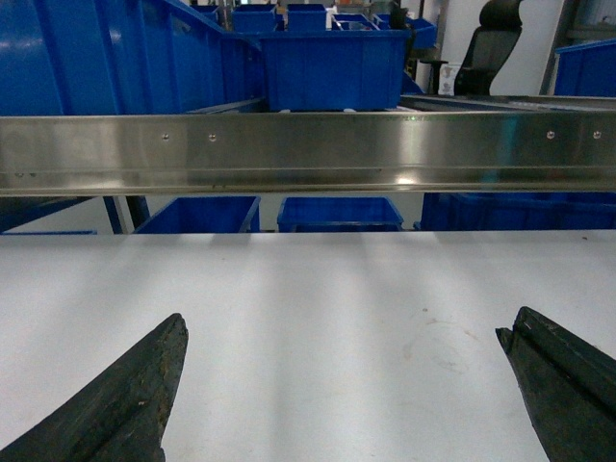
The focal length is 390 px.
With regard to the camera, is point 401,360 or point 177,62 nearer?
point 401,360

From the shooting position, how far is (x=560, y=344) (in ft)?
0.27

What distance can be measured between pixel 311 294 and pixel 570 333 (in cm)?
37.8

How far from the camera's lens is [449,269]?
49.8 centimetres

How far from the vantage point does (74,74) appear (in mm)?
447

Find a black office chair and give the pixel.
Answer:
[491,43]

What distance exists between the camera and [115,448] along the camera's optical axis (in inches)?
2.75

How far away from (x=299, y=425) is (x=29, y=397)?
0.766ft

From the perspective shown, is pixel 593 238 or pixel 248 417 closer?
pixel 248 417

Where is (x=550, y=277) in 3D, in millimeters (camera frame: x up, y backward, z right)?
(-44, -482, 288)

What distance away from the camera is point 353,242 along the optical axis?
0.56 m

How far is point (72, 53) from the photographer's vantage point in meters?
0.44

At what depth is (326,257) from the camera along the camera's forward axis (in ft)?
1.71

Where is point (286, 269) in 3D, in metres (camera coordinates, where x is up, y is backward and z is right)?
(-0.035, -0.496, -0.039)

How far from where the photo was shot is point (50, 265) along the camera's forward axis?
508mm

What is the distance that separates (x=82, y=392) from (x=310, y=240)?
0.49 m

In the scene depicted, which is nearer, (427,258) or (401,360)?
(401,360)

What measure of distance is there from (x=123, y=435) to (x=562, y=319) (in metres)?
0.46
